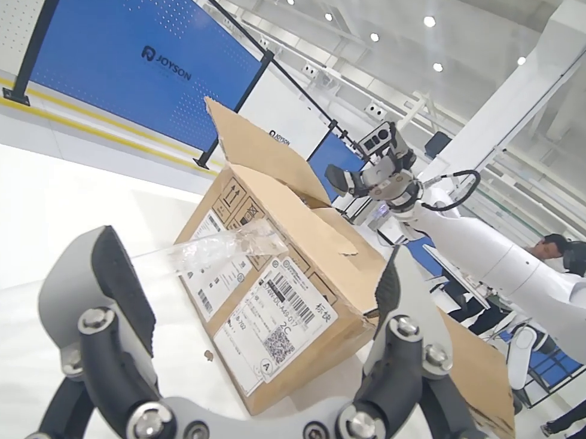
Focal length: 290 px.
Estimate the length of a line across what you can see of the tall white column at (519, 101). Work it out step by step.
Actual size ≈ 65.6 cm
Opposite edges: (500, 86), (534, 114)
Size in pixels = √((534 - 500)² + (114 - 86)²) = 44 px
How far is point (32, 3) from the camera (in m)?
1.406
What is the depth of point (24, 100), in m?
1.647
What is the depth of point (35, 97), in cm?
170.4
